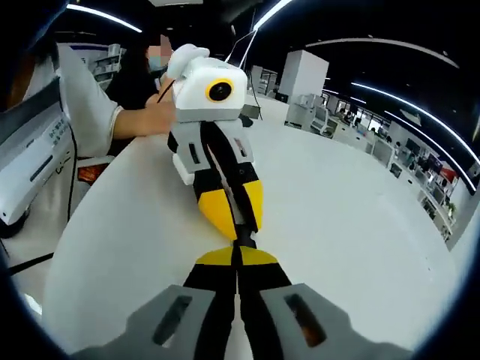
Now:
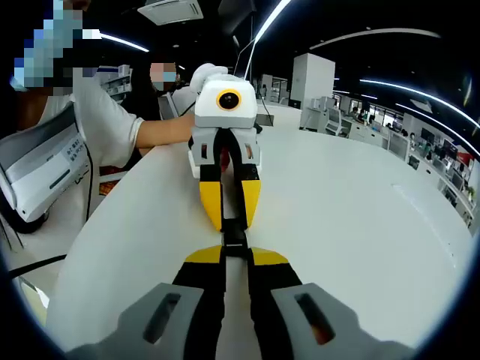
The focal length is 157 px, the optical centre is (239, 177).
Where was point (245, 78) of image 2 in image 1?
[240, 67]
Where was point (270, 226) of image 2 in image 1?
[266, 233]
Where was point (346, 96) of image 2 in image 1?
[335, 96]
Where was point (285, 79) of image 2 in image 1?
[275, 72]
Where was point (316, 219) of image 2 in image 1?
[309, 227]
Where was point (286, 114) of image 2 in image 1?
[273, 107]
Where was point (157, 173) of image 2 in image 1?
[143, 166]
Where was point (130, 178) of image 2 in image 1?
[113, 171]
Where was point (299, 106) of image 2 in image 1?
[286, 101]
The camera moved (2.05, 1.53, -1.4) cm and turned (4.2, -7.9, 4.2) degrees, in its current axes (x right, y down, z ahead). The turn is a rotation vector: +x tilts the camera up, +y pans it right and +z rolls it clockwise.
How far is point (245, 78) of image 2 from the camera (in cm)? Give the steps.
In image 1: (240, 67)
Lens distortion: too large to triangulate
Depth by eye ≈ 61.1 cm
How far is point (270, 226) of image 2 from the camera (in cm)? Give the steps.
In image 1: (266, 233)
Lens distortion: small
With the camera's turn undone = (266, 233) rotated by (-4.2, 7.9, -4.2) degrees = (295, 246)
Parallax in x = 295 − 270 = 25 px
Pixels from centre = 295 − 239 = 56 px
Depth = (focal length × move right − pixels from centre × move ahead) ÷ parallax = (157 × 2.05 − 56 × (-1.4)) ÷ 25 = (321.85 − (-78.4)) ÷ 25 = 400.25 ÷ 25 = 16.0 cm
